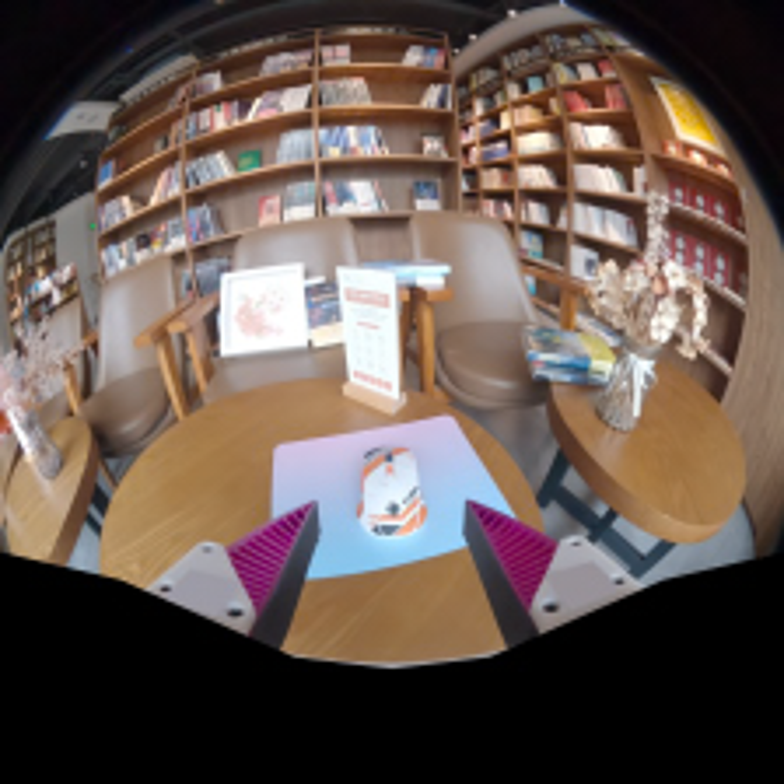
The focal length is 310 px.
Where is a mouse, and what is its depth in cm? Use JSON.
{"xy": [393, 505], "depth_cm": 28.4}
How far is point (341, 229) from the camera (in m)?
0.929
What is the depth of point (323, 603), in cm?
22.7
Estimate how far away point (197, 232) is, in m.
1.402
